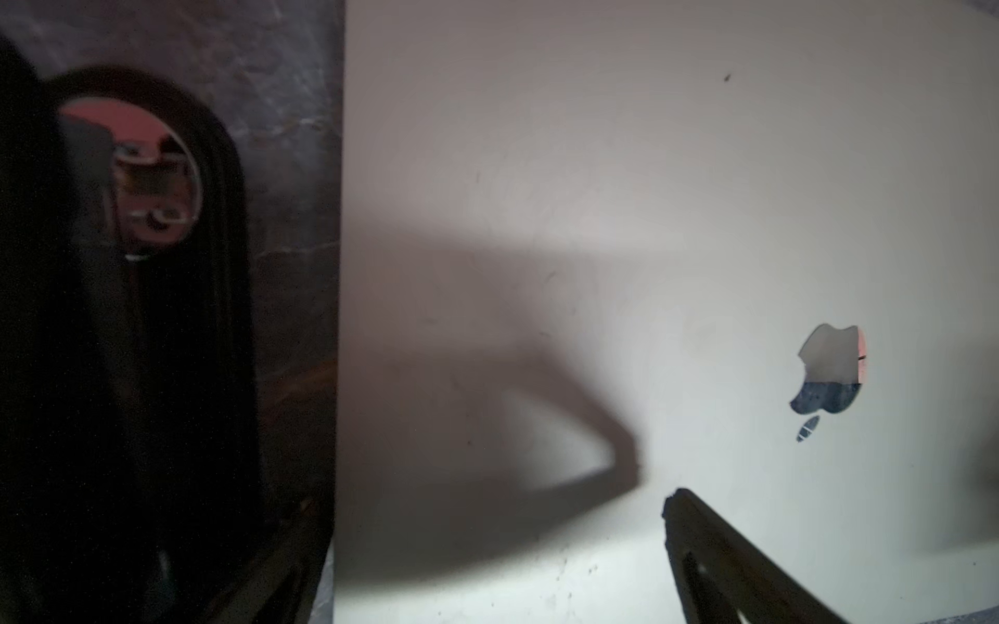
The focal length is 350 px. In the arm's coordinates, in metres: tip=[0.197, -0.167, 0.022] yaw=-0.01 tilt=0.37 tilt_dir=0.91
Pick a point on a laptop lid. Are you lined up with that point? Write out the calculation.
Laptop lid: at (594, 217)
Where the gripper would land: (492, 495)
Error right in the image: about 0.026 m
Error up in the image: about 0.072 m
Image right, in the arm's axes = (cos(yaw), sin(yaw)) = (cos(-0.01), sin(-0.01)) = (1.000, -0.010)
Image up, in the arm's axes = (-sin(yaw), cos(yaw)) = (0.010, 1.000)
Move = error right * image right + error up * image up = 0.026 * (1.000, -0.010) + 0.072 * (0.010, 1.000) = (0.027, 0.072) m
Goal = tip + move = (0.197, -0.167) + (0.027, 0.072) = (0.224, -0.095) m
Length of the move = sqrt(0.027^2 + 0.072^2) = 0.077 m
Lined up (within 0.02 m)? 0.077 >= 0.02, so no
